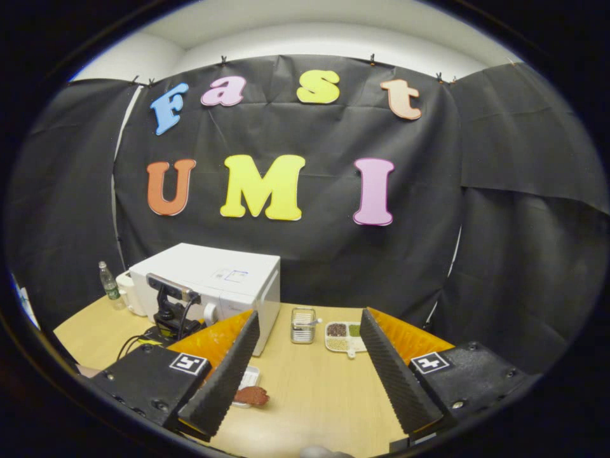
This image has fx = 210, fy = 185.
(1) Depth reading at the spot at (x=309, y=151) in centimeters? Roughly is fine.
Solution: 81 cm.
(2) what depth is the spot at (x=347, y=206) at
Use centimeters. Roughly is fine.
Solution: Depth: 81 cm.
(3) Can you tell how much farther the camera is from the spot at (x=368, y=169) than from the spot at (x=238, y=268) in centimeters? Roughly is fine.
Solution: Close to 22 cm.
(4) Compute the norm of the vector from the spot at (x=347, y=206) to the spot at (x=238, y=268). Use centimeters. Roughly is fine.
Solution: My estimate is 50 cm.
